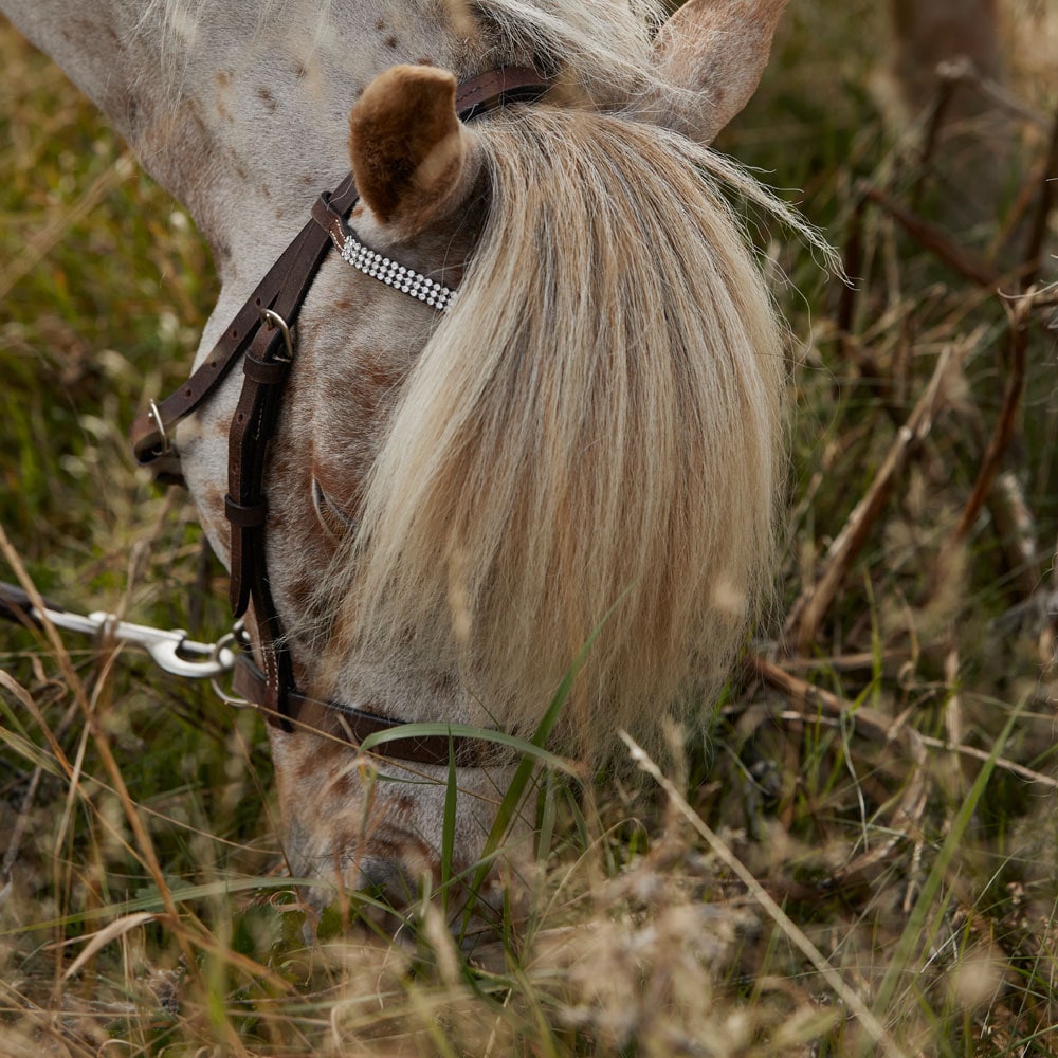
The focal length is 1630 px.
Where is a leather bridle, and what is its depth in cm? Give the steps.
Location: (253, 437)
Edge pixels: (269, 717), (327, 194)
Apparent span = sqrt((327 - 269)^2 + (717 - 194)^2) = 526 px
Real span: about 30.1 cm
Distance = focal length * real span / apparent span = 1630 * 30.1 / 526 = 93.3 cm
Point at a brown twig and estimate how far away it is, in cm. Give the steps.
Location: (871, 504)
Edge pixels: (792, 641), (972, 336)
Apparent span = sqrt((972 - 792)^2 + (641 - 336)^2) = 354 px
Real span: about 26.6 cm
Distance = focal length * real span / apparent span = 1630 * 26.6 / 354 = 122.5 cm
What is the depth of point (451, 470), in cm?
83.2
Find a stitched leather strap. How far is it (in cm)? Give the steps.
Location: (232, 345)
Edge pixels: (141, 466), (354, 184)
Apparent span = sqrt((354 - 141)^2 + (466 - 184)^2) = 353 px
Real span: about 20.5 cm
Distance = focal length * real span / apparent span = 1630 * 20.5 / 353 = 94.7 cm
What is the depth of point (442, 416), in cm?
82.9
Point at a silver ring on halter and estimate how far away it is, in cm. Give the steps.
Location: (217, 652)
Edge pixels: (229, 705), (238, 621)
Apparent span = sqrt((238 - 229)^2 + (705 - 621)^2) = 84 px
Real span: about 5.3 cm
Distance = focal length * real span / apparent span = 1630 * 5.3 / 84 = 102.8 cm
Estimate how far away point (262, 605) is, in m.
0.97
